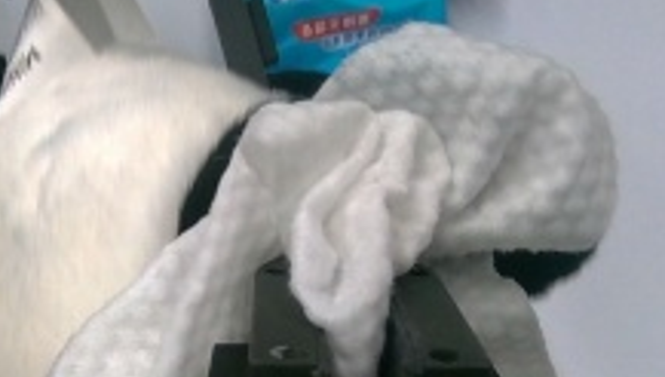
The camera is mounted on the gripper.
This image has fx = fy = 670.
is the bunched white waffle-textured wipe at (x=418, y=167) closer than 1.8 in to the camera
no

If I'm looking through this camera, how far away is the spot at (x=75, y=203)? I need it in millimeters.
114 mm

